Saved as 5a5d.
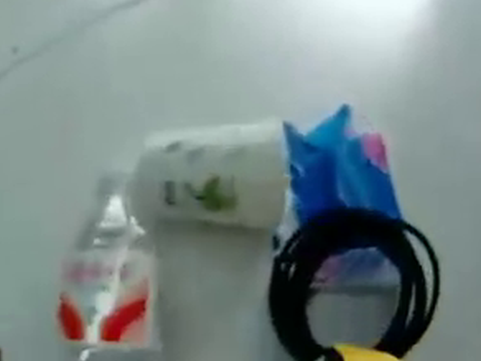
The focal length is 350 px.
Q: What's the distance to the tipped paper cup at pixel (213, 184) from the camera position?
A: approx. 18.9 centimeters
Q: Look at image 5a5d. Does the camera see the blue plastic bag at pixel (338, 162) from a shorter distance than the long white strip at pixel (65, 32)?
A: yes
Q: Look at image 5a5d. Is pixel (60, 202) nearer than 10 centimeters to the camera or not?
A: no
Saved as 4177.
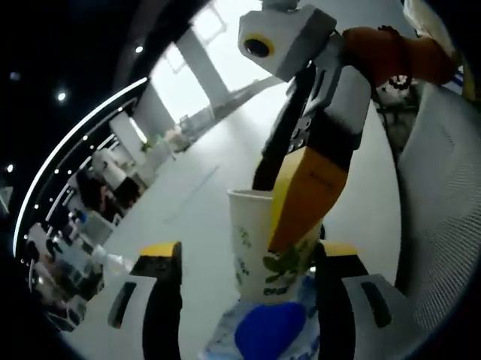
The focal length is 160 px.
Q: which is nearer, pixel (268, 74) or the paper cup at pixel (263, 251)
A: the paper cup at pixel (263, 251)
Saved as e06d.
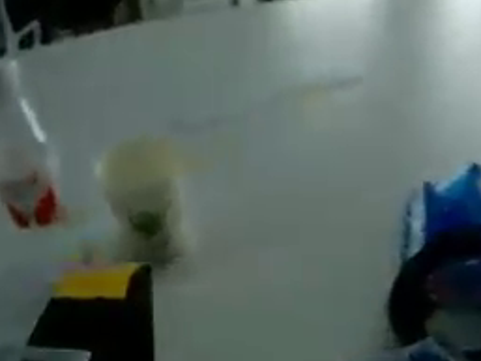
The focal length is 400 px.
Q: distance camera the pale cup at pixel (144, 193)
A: approx. 27.7 centimeters
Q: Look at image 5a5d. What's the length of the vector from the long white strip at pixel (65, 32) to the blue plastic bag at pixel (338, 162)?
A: approx. 32.4 centimeters
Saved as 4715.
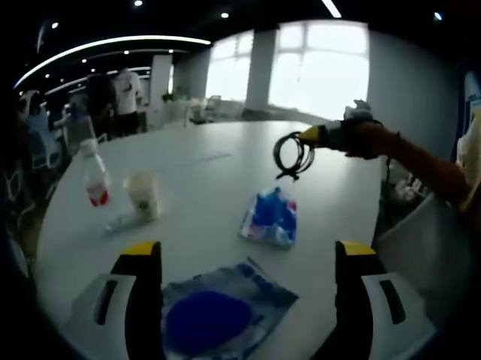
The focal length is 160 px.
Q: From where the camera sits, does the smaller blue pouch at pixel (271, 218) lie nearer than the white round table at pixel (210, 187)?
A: yes
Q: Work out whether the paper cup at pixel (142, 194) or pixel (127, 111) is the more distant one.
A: pixel (127, 111)
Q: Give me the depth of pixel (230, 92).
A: approx. 336.1 centimeters
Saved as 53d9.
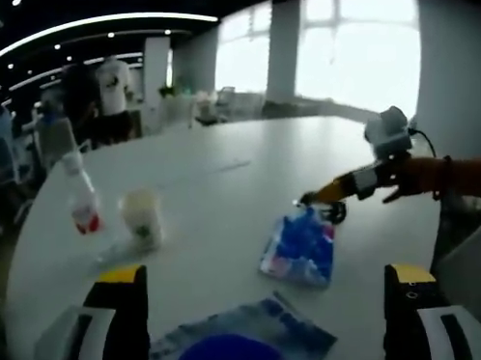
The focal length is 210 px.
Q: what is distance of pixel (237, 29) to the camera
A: approx. 329.2 centimeters
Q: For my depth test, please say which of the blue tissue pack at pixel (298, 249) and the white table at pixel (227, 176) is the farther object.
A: the white table
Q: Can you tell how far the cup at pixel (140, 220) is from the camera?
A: approx. 26.6 centimeters
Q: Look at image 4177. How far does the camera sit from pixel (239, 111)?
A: approx. 132.1 centimeters
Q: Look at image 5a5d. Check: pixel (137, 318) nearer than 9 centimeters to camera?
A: no
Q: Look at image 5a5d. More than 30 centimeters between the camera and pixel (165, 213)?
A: no
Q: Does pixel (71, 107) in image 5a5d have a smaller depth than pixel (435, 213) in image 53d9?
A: yes
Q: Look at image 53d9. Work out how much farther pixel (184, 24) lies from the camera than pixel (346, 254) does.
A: approx. 373.8 centimeters
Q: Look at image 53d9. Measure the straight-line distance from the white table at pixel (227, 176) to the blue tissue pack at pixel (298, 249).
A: approx. 31.2 centimeters
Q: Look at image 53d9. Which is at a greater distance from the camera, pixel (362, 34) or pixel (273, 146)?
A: pixel (362, 34)
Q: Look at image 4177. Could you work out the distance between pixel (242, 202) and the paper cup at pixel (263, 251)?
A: approx. 2.8 centimeters
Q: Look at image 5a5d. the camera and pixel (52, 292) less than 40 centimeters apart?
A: yes
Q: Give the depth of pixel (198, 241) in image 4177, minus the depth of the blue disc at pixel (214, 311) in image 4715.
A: 19.6 centimeters
